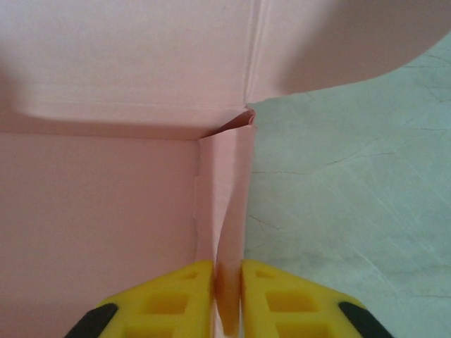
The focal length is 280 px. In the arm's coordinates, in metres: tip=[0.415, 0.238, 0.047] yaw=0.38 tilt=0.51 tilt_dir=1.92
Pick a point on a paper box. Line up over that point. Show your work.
Paper box: pixel (124, 175)
Going straight down, the gripper lands at: (226, 274)
Error right in the image ≈ -0.046 m
Error up in the image ≈ 0.034 m
Image right, in the arm's axes = (cos(yaw), sin(yaw)) = (cos(0.38), sin(0.38)) = (0.929, 0.371)
Image up, in the arm's axes = (-sin(yaw), cos(yaw)) = (-0.371, 0.929)
Move = error right × image right + error up × image up = -0.046 × (0.929, 0.371) + 0.034 × (-0.371, 0.929) = (-0.055, 0.015) m
New position = tip + move = (0.415, 0.238) + (-0.055, 0.015) = (0.360, 0.253) m
Length of the move = √((-0.055)² + 0.015²) = 0.057 m
Lined up to begin with (within 0.02 m)? 0.057 ≥ 0.02, so no
